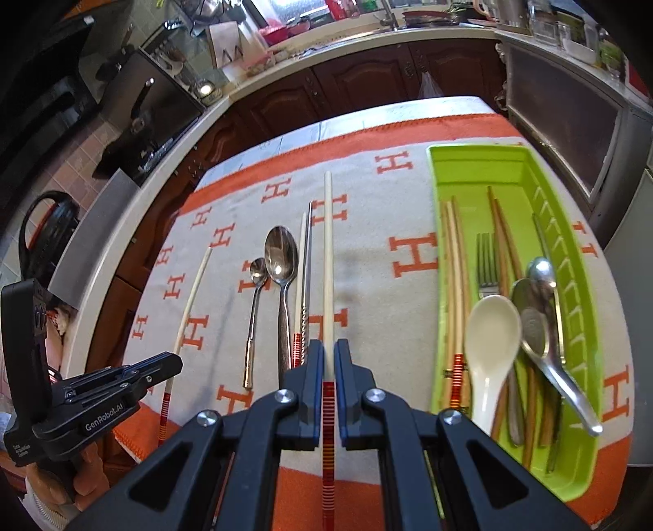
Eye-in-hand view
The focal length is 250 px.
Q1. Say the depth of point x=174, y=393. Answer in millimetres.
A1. Roughly 237 mm

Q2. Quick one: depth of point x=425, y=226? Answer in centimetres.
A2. Roughly 22.2 cm

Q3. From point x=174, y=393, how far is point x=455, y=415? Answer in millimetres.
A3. Roughly 299 mm

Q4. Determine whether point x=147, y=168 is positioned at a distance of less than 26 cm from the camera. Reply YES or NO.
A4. NO

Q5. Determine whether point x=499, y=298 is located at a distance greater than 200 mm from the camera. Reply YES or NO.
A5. NO

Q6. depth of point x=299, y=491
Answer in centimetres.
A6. Roughly 14.4 cm

